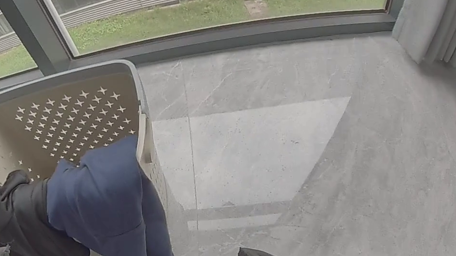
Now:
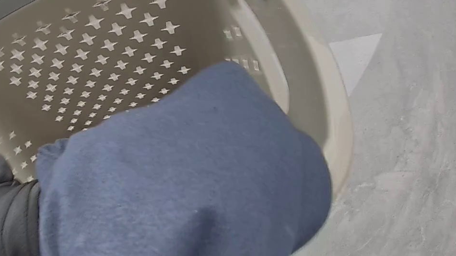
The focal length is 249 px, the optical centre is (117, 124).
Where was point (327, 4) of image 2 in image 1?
[269, 91]
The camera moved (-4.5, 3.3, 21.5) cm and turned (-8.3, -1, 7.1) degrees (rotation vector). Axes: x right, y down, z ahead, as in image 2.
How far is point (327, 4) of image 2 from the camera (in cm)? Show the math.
Match in image 1: (269, 91)
Lens distortion: too large to triangulate
Depth ≈ 46.1 cm
